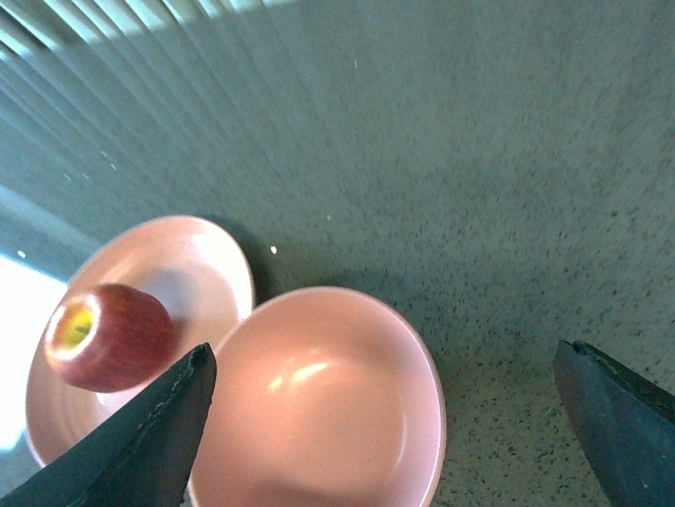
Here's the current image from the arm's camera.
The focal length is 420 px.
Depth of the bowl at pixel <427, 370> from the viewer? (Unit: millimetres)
192 millimetres

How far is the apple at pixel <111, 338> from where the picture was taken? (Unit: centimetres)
26.5 centimetres

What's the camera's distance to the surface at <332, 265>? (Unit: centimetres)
30.5 centimetres

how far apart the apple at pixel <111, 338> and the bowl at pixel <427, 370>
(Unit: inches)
7.8 inches

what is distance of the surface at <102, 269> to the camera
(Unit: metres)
0.360 metres

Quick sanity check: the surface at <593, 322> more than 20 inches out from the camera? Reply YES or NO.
NO

